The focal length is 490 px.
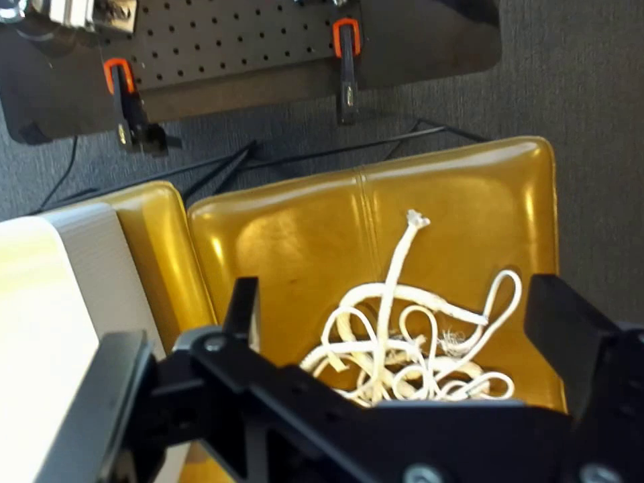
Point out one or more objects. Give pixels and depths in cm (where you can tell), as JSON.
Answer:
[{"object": "basket", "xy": [111, 274], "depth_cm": 56.2}, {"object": "dark perforated table", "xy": [233, 40], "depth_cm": 56.7}, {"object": "ropes", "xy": [386, 302]}, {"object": "chair seat", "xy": [294, 235], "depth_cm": 63.5}]

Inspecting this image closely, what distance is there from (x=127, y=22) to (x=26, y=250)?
312 millimetres

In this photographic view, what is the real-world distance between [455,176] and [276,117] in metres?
0.79

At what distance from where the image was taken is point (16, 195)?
4.601 ft

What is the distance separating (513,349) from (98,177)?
1197mm

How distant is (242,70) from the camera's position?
57.3 cm

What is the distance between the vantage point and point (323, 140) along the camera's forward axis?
1.32 meters

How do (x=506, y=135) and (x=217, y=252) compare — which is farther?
(x=506, y=135)

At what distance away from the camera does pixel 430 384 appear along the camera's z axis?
659 millimetres

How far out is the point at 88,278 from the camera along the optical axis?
1.690ft

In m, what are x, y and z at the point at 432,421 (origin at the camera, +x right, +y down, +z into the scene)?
(0.020, 0.033, 0.090)

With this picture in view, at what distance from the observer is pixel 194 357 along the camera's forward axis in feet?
0.37

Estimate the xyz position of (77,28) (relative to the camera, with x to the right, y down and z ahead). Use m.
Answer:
(-0.285, -0.248, 0.565)

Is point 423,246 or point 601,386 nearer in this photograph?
point 601,386

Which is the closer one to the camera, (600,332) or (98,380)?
(98,380)

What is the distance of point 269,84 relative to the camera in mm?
587

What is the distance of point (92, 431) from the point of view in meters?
0.09

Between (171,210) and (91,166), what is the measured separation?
918mm
